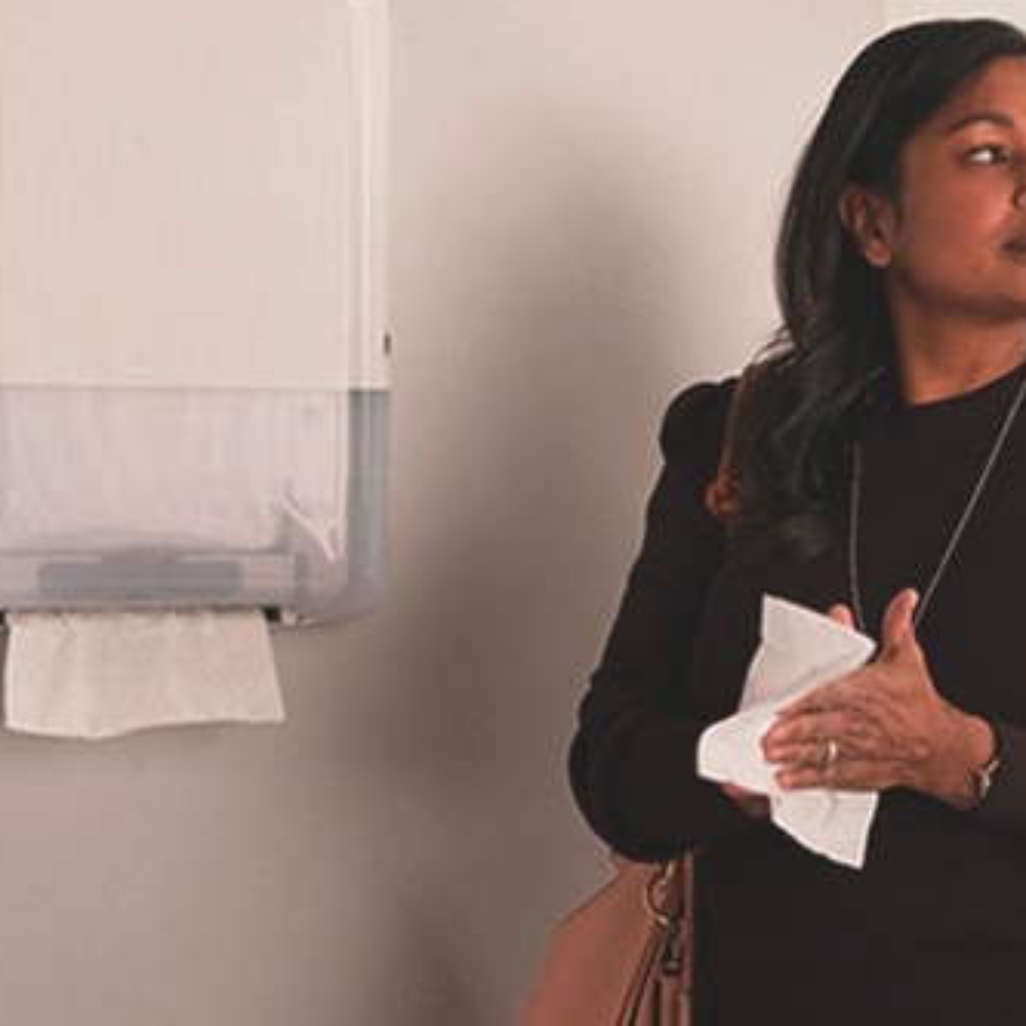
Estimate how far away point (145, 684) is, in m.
1.959
